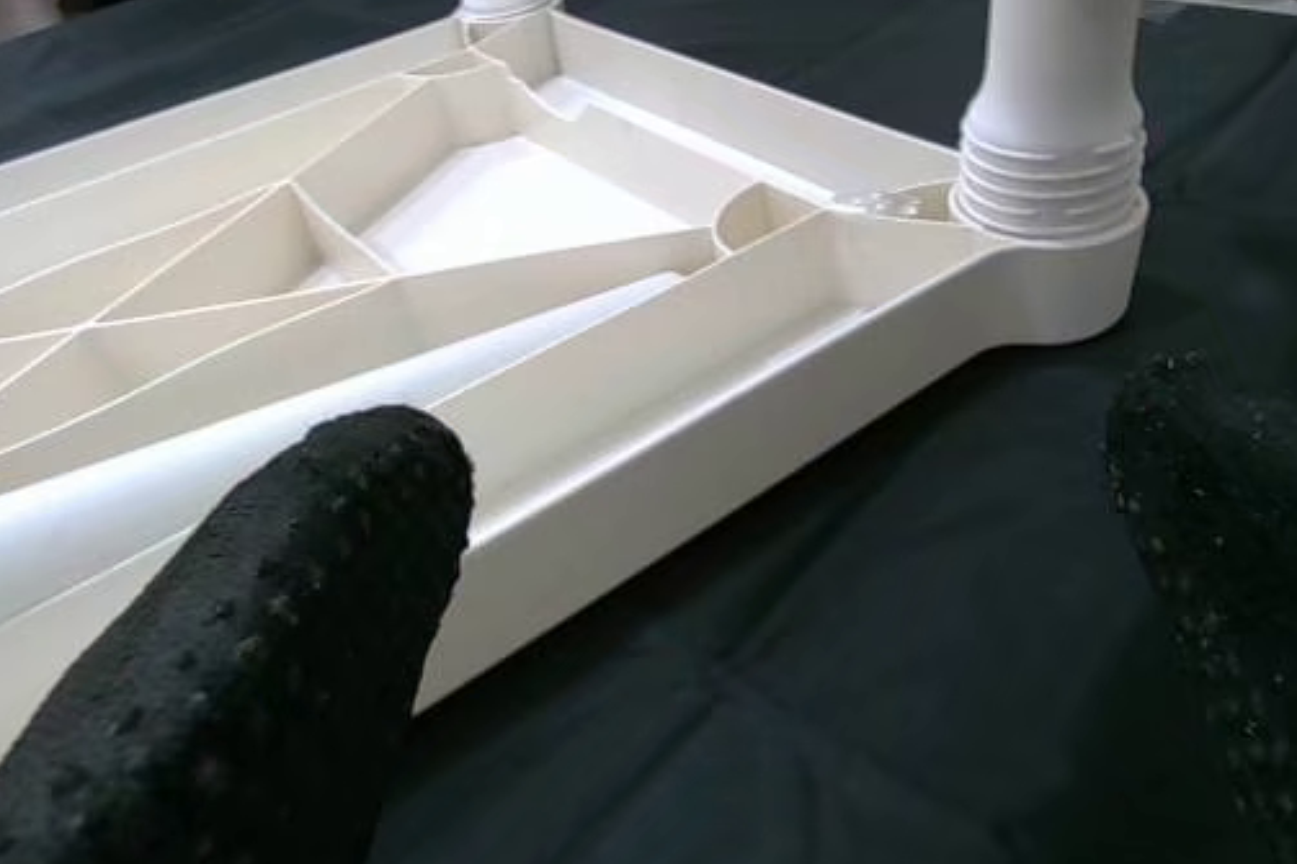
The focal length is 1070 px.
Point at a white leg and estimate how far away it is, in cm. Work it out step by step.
Location: (1053, 122)
Endpoints: (987, 77), (1133, 88)
Size in pixels = sqrt((1133 - 987)^2 + (88 - 77)^2) = 146 px
Actual size ≈ 3.5 cm
Distance from the camera = focal length * actual size / size in pixels = 1070 * 3.5 / 146 = 25.7 cm
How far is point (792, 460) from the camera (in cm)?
24.6
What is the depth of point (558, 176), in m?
0.402
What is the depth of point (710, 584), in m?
0.223
